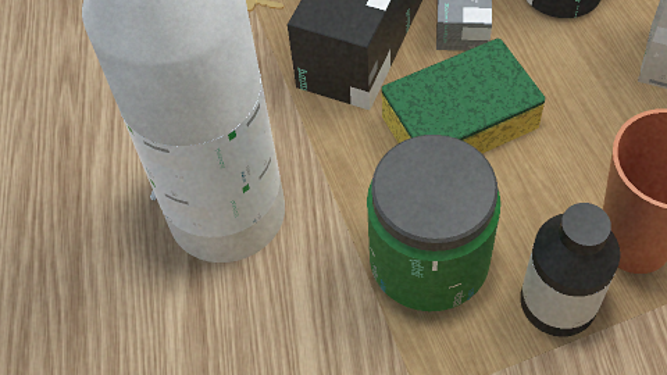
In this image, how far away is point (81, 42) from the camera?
2.645 ft

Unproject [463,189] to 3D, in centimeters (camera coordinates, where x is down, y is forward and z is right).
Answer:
(0.1, 58.9, 8.3)

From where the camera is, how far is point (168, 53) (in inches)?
19.24

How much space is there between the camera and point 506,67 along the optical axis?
71.8cm

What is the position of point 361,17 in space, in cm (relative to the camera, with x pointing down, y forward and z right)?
(-12.9, 69.9, 2.1)

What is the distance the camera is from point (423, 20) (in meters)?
0.800

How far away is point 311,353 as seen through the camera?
651 millimetres

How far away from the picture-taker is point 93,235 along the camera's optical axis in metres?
0.709

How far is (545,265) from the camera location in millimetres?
584

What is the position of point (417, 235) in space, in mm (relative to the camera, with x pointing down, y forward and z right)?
(30, 574, 52)

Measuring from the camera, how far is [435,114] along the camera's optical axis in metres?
0.699

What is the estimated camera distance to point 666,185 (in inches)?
25.76
